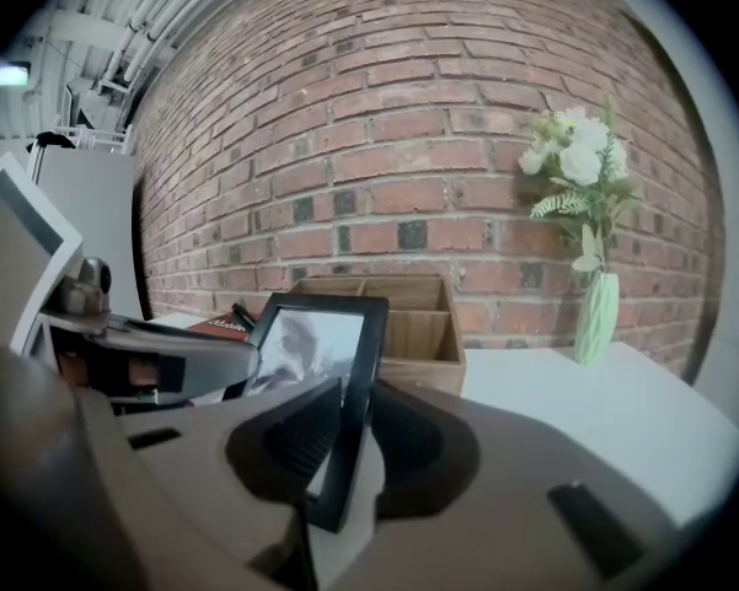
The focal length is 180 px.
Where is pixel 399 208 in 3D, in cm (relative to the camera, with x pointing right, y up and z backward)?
(4.3, 12.4, -24.6)

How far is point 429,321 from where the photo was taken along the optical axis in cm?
16.3

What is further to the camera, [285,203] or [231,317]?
[231,317]

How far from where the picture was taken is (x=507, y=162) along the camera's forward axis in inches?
7.55

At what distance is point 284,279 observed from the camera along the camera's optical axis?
32.1 centimetres

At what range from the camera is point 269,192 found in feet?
0.950

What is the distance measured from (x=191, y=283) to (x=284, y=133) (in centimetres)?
48.8

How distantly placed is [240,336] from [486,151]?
1.470ft

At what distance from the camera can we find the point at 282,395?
0.078m

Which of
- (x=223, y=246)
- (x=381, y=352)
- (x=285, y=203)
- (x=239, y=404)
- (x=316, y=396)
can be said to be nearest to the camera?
(x=239, y=404)

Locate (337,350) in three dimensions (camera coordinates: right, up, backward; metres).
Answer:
(-0.023, -0.040, -0.129)

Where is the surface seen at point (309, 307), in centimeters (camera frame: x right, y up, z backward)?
(-4.9, -1.0, -14.5)

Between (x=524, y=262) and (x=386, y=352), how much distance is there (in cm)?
22.9

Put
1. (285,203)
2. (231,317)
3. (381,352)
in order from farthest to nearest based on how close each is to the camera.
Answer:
(231,317)
(285,203)
(381,352)

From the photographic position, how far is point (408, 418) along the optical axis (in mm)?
77

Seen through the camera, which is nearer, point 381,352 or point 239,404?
point 239,404

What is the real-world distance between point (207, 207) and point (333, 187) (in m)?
0.361

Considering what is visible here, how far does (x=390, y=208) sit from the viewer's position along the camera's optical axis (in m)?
0.249

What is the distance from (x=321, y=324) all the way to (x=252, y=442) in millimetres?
98

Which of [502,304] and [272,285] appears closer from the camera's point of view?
[502,304]

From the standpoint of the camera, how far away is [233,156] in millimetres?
291

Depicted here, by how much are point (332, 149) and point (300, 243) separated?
0.166 metres

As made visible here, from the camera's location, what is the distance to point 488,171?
203mm
